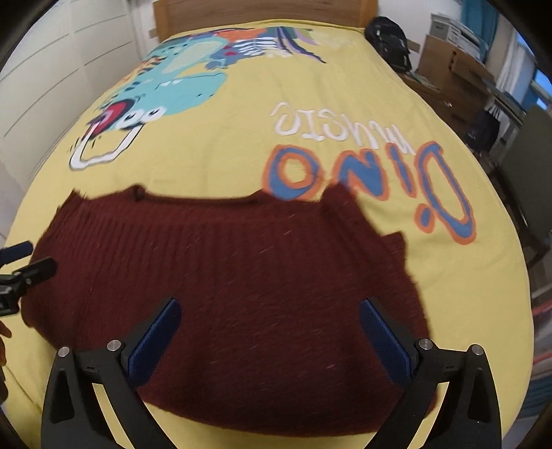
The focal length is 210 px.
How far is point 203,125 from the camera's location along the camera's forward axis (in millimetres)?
332

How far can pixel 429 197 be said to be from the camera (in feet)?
0.826

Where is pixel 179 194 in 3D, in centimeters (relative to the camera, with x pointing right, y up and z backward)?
(-11.7, 5.3, -24.9)

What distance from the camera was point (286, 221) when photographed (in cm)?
21.4

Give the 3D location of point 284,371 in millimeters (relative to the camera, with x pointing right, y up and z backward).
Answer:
(10, -101, -137)

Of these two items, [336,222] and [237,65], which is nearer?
[336,222]

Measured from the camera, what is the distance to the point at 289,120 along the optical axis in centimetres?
33.3

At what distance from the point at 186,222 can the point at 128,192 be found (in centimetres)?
10.7

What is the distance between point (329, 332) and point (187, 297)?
12.2cm

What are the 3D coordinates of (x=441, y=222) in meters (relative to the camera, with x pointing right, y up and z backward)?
(0.231, 0.019, -0.223)

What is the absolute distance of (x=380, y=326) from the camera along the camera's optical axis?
3.18 inches

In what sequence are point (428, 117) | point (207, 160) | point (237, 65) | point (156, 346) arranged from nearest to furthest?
point (156, 346) < point (207, 160) < point (428, 117) < point (237, 65)

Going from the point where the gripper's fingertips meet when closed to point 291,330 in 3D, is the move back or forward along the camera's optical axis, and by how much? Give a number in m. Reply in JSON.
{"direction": "forward", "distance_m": 0.027}

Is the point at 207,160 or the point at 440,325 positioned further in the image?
the point at 207,160

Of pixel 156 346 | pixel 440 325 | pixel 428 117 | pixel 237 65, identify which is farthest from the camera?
pixel 237 65

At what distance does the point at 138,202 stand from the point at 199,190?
0.276ft

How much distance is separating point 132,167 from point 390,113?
0.554 metres

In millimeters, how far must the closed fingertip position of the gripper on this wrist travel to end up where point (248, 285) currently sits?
54

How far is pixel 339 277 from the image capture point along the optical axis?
18.0 centimetres

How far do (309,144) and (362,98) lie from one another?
0.297 metres

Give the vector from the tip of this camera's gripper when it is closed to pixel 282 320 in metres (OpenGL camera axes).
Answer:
(0.007, -0.030, -0.032)

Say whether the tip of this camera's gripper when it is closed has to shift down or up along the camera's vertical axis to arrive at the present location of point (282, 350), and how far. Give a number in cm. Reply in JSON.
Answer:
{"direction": "down", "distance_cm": 5.0}

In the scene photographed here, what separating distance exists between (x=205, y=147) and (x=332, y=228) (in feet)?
0.738

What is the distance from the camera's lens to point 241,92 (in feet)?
1.326

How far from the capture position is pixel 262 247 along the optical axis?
202 millimetres

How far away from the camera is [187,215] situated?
22.4 centimetres

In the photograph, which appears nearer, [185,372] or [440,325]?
[185,372]
